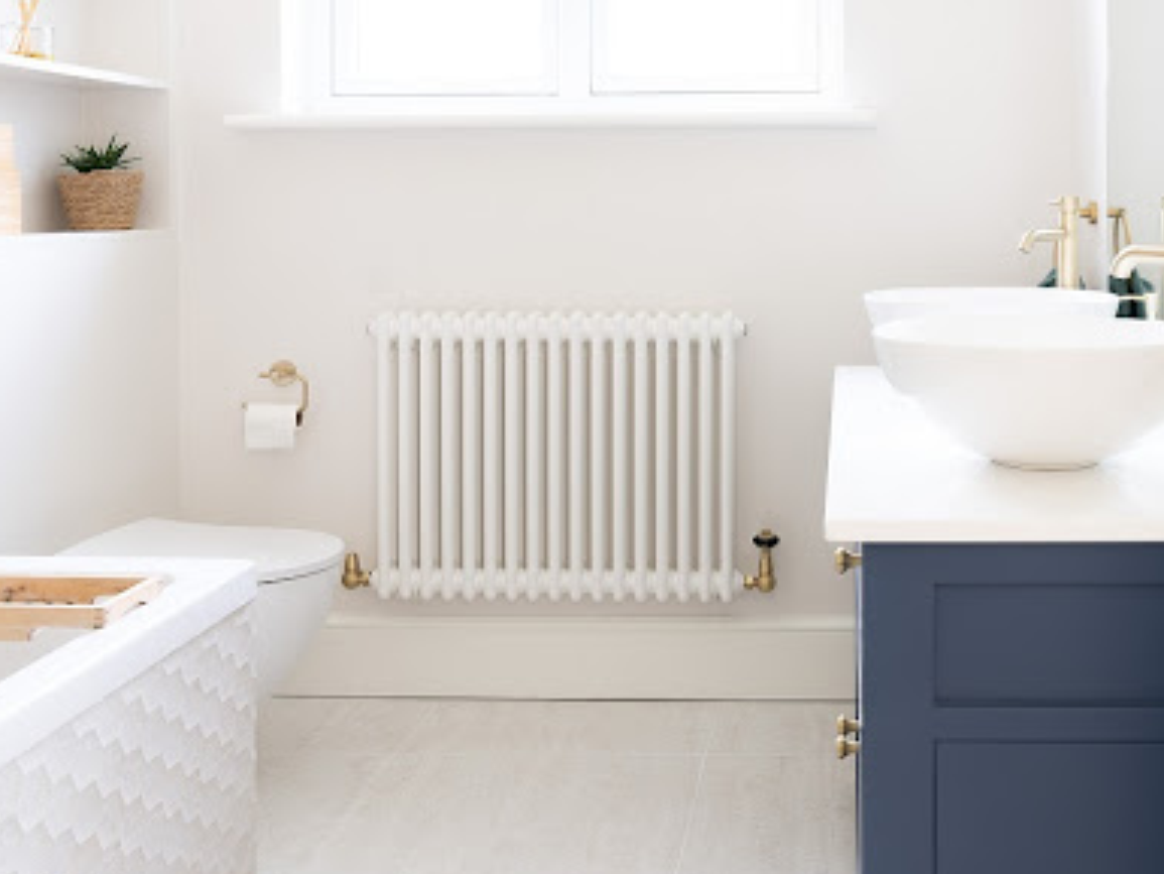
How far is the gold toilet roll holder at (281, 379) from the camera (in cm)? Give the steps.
Edges: (260, 371), (304, 424)
True size ~ 14.0 cm
Size in pixels = sqrt((304 - 260)**2 + (424 - 371)**2) = 69 px
Focal length ~ 2020 px
Distance = focal length * true size / size in pixels = 2020 * 14.0 / 69 = 409.9 cm
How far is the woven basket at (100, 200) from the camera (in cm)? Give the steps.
Edges: (57, 193), (143, 193)
True size ~ 16.4 cm
Size in pixels = 143 - 57 = 86 px
Distance = focal length * true size / size in pixels = 2020 * 16.4 / 86 = 385.2 cm
